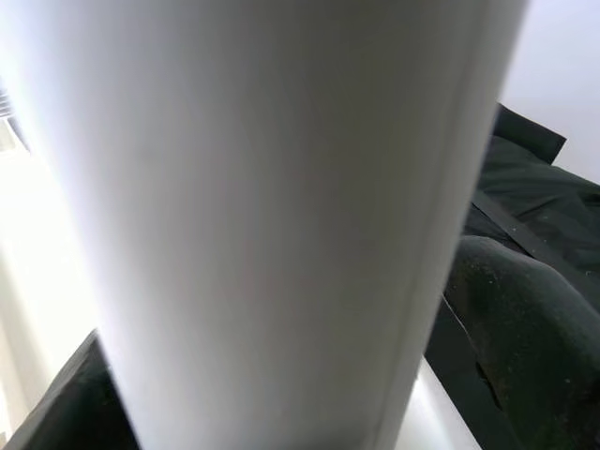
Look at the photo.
1. Which is the more faraway one, point column 430, row 194 or point column 136, row 210?
Point column 430, row 194.
2. Depth check: which is nearer the camera, point column 33, row 297 or point column 306, row 138?
Point column 306, row 138.
3. distance camera point column 433, row 115
(Unit: mm)
56mm.
4. what is distance of point column 162, row 302 to the camera
(Unit: mm)
61mm.
5. Depth of point column 377, row 287 from the viewer? (Unit: mm)
61mm.
6. Judging from the image, how far is point column 136, row 210 from point column 162, row 302? (Unit: mm)
17mm.
